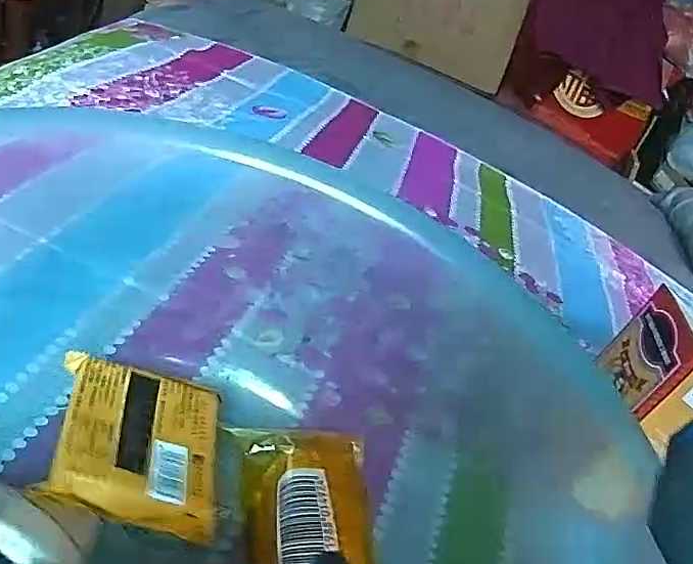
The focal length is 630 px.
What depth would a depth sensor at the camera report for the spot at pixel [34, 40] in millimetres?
About 1393mm.

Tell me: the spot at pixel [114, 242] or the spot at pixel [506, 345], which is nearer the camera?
The spot at pixel [506, 345].

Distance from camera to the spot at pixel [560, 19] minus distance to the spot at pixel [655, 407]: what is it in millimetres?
About 1163mm.

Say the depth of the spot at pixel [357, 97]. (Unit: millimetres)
About 882mm.

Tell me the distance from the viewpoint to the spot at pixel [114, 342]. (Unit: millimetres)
About 320mm.

